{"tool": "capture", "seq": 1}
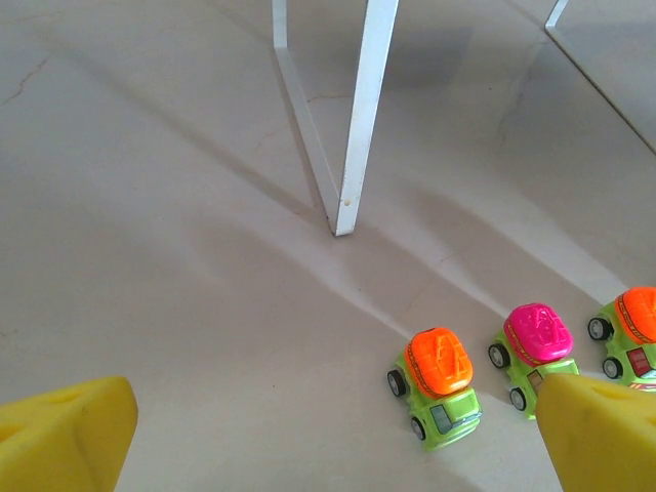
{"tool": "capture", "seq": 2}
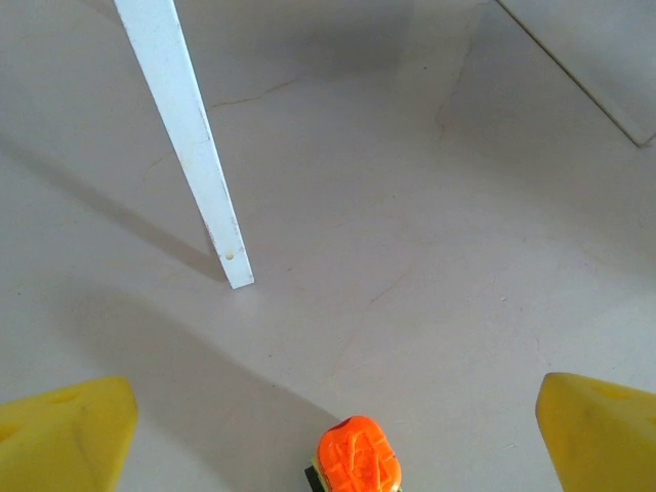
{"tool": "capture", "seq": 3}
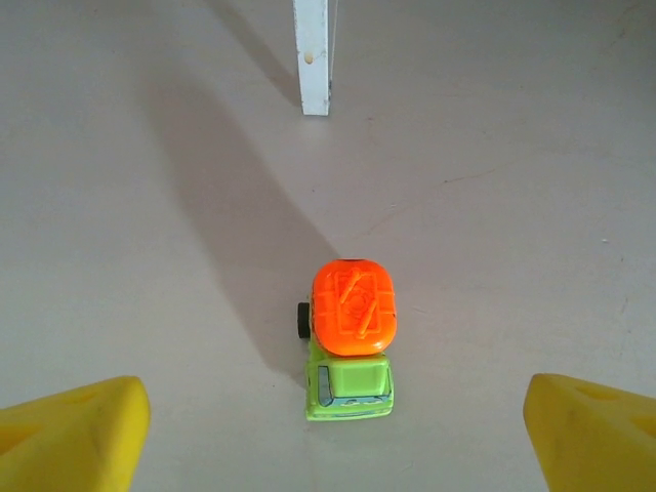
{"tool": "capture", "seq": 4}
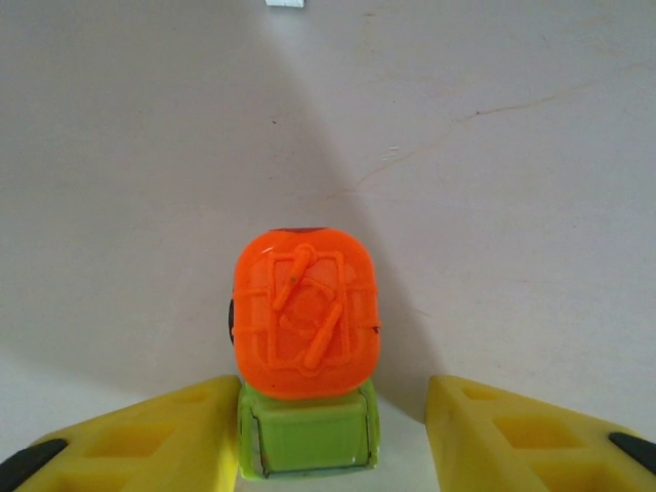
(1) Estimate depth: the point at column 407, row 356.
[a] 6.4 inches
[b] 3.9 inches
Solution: [b]
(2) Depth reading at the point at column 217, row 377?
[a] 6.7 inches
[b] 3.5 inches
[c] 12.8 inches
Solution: [b]
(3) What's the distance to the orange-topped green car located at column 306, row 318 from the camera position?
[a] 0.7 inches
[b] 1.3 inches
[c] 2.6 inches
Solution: [c]
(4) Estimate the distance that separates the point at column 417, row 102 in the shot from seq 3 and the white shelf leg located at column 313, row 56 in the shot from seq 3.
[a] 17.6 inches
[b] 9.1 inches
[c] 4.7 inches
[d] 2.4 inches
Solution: [d]
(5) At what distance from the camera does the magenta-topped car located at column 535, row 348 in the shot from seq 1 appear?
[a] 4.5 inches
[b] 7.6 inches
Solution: [b]
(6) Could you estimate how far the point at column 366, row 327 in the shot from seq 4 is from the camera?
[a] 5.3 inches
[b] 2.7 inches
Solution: [b]
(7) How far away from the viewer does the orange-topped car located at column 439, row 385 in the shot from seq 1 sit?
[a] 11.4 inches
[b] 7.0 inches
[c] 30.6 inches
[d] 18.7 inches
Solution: [b]
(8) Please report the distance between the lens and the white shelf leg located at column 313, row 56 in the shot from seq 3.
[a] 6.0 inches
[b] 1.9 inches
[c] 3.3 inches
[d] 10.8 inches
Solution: [a]
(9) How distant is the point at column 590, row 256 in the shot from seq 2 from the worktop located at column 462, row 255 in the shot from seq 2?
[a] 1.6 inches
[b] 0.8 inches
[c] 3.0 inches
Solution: [c]
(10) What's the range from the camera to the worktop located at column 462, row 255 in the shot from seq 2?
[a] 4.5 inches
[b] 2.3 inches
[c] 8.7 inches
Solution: [c]
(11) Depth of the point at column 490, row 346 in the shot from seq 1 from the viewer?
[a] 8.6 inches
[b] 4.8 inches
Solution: [a]
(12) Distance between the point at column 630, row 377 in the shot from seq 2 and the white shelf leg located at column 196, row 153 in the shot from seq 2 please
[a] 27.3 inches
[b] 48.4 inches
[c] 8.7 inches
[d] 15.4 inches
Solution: [c]
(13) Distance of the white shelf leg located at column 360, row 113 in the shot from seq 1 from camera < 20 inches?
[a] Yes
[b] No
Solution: [a]
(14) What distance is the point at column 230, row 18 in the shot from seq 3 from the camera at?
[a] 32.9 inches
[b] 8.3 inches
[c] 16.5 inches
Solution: [b]
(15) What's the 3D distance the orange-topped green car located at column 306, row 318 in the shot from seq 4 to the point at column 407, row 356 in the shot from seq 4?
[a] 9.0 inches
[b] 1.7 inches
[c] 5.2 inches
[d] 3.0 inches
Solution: [b]
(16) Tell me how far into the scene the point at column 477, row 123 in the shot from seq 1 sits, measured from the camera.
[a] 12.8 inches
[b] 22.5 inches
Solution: [a]
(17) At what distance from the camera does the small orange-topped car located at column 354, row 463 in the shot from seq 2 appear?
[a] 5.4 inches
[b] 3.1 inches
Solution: [a]
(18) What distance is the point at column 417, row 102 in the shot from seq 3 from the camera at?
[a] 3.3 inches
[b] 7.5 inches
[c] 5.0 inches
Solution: [b]
